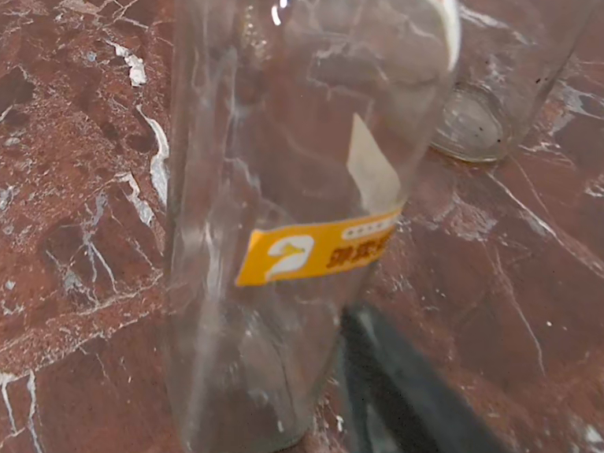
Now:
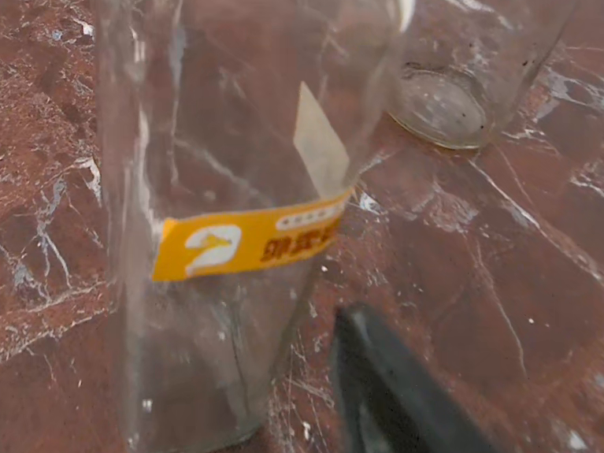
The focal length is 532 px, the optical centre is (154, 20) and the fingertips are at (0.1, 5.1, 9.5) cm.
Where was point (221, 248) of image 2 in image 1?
[295, 256]
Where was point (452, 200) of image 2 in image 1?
[471, 210]
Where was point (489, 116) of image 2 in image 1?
[506, 130]
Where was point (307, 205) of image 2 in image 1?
[366, 218]
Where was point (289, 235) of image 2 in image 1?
[351, 245]
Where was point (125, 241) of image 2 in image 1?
[211, 250]
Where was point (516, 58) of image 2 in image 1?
[530, 74]
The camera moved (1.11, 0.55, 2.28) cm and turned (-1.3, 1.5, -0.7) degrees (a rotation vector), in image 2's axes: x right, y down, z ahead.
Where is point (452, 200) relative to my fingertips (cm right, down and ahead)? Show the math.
Match in image 1: (471, 210)
Lens distortion: small
With the camera's turn undone = (471, 210) rotated by (1.3, -1.5, 0.7) degrees = (448, 197)
Shift in x = 448 - 452 = -4 px, too small to triangulate
Depth ~ 28.1 cm
Right of the camera ~ 15.8 cm
Down from the camera ~ 8.9 cm
Offset = (right, down, depth) - fingertips = (15.8, 8.9, 28.1) - (0.1, 5.1, 9.5) = (15.7, 3.8, 18.6) cm
Is that point where the fingertips would close? no
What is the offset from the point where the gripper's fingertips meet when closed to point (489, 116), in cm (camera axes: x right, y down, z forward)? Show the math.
Match in image 1: (506, 130)
Lens distortion: small
With the camera's turn undone = (506, 130) rotated by (1.3, -1.5, 0.7) degrees = (484, 120)
Shift in x = 484 - 489 = -5 px, too small to triangulate
Depth ~ 28.9 cm
Right of the camera ~ 18.3 cm
Down from the camera ~ 4.9 cm
Offset = (right, down, depth) - fingertips = (18.3, 4.9, 28.9) - (0.1, 5.1, 9.5) = (18.2, -0.2, 19.4) cm
Is that point where the fingertips would close? no
